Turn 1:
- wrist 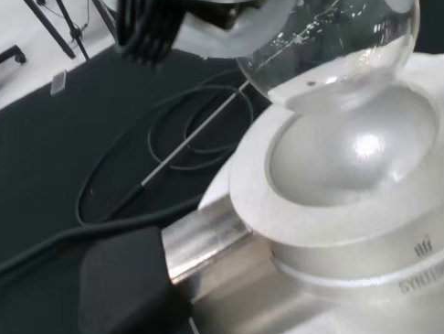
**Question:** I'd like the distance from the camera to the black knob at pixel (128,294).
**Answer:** I'd say 6.6 inches.

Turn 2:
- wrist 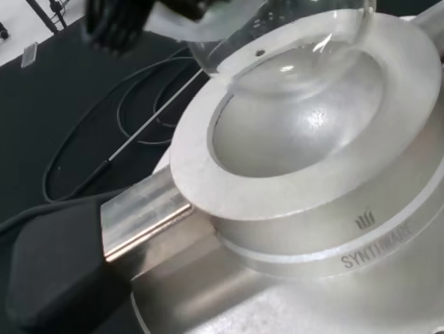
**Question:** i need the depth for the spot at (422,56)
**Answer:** I'd say 5.6 inches.

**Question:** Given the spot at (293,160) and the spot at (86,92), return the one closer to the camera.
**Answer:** The nearer one is the spot at (293,160).

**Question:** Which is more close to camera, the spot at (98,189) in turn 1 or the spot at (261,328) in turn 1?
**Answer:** The spot at (261,328) in turn 1, it seems.

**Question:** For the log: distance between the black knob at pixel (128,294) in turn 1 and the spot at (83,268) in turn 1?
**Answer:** roughly 1.0 inches

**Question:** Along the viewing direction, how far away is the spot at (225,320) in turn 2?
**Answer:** The depth is 5.9 inches.

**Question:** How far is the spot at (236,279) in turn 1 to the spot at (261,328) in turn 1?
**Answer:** Best guess: 0.7 inches.

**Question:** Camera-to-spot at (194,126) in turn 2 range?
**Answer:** Somewhere near 6.7 inches.

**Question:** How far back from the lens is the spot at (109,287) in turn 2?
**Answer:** Estimated at 6.2 inches.

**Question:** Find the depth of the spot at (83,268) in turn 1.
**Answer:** Roughly 7.3 inches from the viewpoint.

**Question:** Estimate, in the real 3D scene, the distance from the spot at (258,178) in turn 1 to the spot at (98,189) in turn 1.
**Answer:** Close to 12.4 inches.

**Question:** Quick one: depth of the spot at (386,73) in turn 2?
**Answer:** The camera is 5.6 inches from the spot at (386,73) in turn 2.

